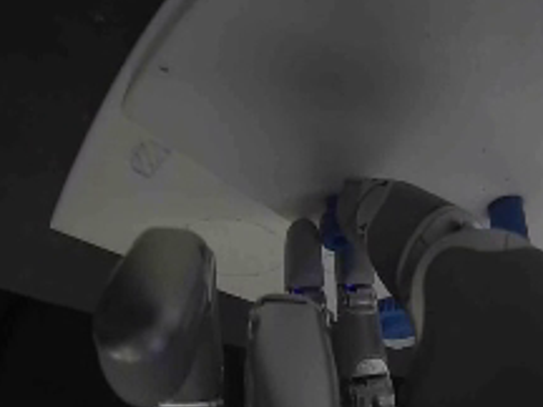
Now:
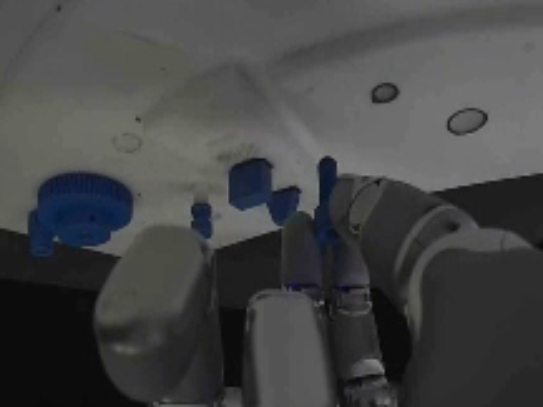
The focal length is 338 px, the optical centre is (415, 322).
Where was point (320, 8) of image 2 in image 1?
out of view
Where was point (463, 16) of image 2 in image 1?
out of view
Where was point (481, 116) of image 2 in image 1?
out of view
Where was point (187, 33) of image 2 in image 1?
[537, 239]
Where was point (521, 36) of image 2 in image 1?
out of view
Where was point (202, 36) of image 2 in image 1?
out of view
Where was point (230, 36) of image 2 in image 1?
out of view
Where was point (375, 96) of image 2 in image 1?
out of view
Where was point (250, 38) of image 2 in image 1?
out of view
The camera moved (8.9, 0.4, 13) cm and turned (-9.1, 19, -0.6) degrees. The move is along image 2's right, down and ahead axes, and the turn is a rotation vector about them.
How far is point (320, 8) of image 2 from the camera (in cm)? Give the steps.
Match in image 1: out of view, so can't triangulate
Estimated depth: about 9.6 cm
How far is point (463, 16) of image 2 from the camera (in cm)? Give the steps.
Match in image 1: out of view, so can't triangulate
Estimated depth: about 10.7 cm
